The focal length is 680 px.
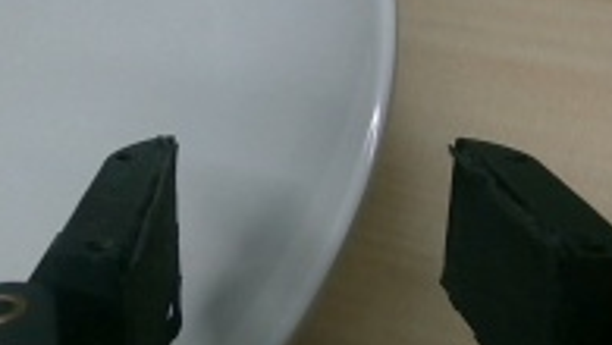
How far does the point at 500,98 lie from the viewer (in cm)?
16.3

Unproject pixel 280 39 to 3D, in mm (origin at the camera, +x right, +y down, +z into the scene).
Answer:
(-5, -26, 131)

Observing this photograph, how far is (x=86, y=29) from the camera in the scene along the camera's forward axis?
16.7 centimetres

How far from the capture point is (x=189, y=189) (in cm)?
13.1

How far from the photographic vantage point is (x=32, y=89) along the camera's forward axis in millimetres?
166

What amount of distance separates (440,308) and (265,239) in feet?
0.18

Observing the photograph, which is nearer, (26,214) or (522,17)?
(26,214)

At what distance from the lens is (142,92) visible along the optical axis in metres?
0.16

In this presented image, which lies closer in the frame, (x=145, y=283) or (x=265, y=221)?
(x=145, y=283)

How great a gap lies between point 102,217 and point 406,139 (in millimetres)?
99

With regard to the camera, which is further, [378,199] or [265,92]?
[378,199]

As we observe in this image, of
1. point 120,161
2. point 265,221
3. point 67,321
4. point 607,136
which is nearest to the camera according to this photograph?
point 67,321

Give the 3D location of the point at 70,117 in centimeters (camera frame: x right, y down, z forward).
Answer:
(-5.7, -1.3, 16.1)

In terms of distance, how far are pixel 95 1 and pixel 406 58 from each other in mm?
80

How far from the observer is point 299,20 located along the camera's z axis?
12.8cm

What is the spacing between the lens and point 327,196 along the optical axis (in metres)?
0.10

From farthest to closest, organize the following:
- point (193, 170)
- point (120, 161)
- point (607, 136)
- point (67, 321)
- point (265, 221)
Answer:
point (607, 136)
point (193, 170)
point (265, 221)
point (120, 161)
point (67, 321)

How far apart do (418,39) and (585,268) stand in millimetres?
113

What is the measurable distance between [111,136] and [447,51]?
0.276 feet

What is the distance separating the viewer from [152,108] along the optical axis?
151mm

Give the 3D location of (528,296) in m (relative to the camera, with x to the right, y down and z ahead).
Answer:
(0.023, 0.013, 0.075)

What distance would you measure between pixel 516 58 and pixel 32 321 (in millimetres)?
133

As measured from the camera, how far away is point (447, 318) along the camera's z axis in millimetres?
145
